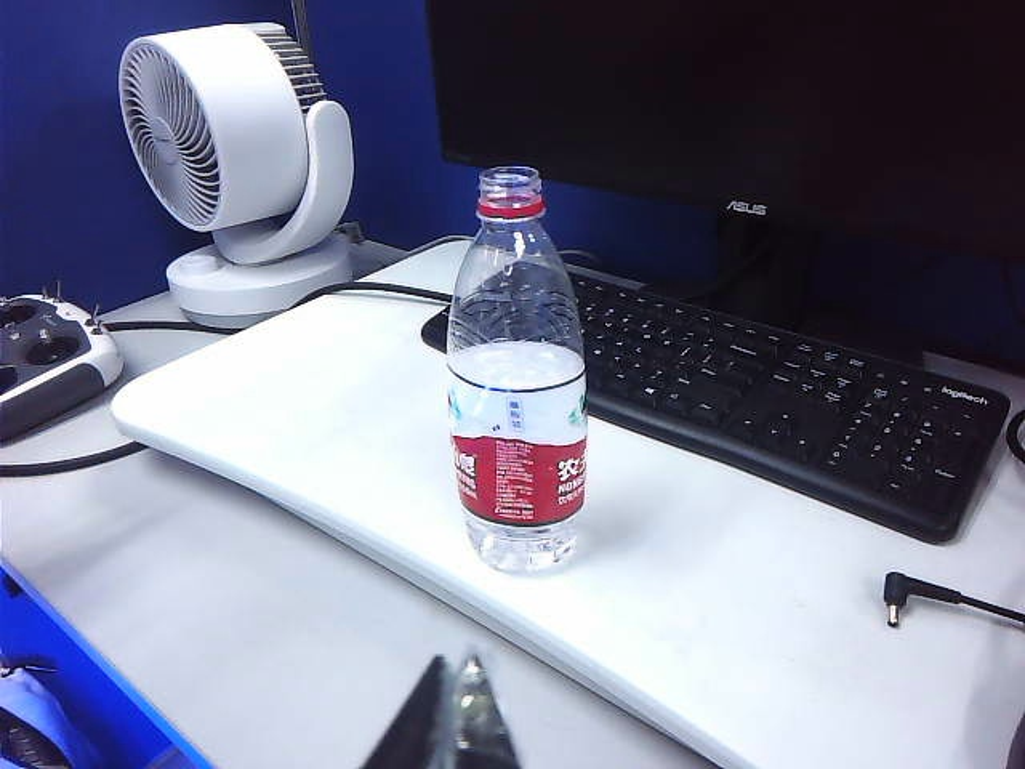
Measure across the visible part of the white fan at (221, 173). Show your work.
Physical size: about 22.9 cm
Opposite edges: (153, 193), (350, 137)
Size in the image = sqrt((350 - 153)^2 + (193 - 137)^2) = 205 px
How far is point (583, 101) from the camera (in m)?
0.582
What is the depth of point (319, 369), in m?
0.630
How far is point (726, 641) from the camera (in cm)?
37.7
